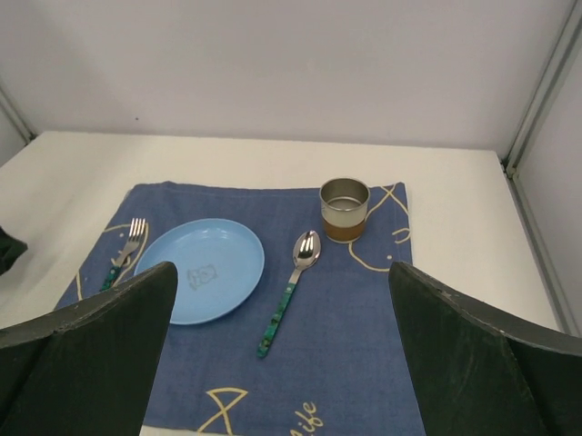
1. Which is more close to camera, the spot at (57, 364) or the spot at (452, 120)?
spot at (57, 364)
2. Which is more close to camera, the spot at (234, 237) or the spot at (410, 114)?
spot at (234, 237)
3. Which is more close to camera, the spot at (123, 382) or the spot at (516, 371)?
spot at (516, 371)
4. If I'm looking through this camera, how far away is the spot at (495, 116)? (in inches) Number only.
27.1
